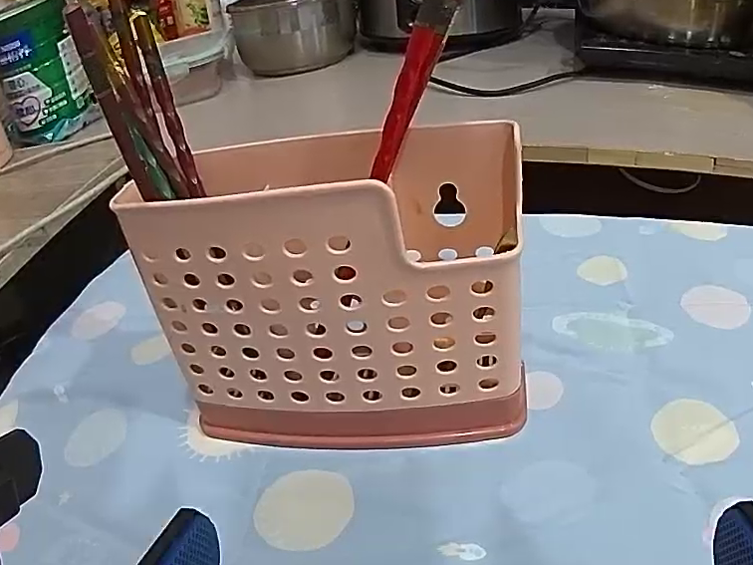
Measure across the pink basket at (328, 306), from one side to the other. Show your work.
Physical span ≈ 15.9 cm
Opposite edges: (312, 137), (336, 447)
Span in pixels = √((336 − 312)² + (447 − 137)²) = 311 px
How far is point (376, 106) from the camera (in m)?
0.629
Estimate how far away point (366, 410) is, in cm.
30.5
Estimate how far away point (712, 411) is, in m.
0.318
